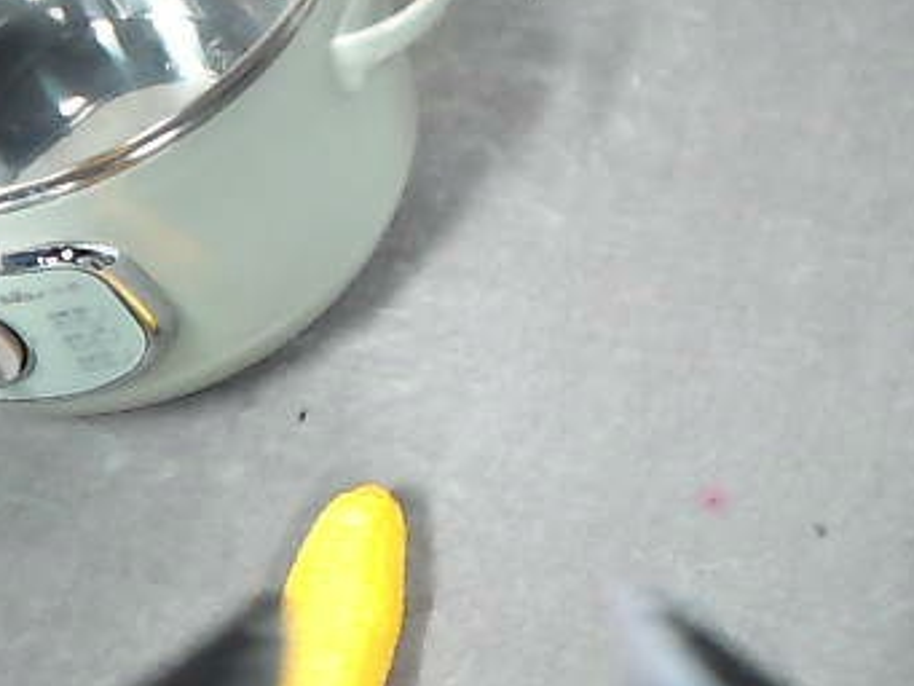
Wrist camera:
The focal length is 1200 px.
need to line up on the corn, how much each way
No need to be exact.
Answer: Left 0.05 m; down 0.15 m
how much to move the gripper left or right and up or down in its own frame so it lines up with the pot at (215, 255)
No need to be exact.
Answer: Left 0.09 m; down 0.03 m
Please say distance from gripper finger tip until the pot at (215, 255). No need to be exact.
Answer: 0.29 m
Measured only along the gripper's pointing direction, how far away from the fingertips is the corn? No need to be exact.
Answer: 0.20 m
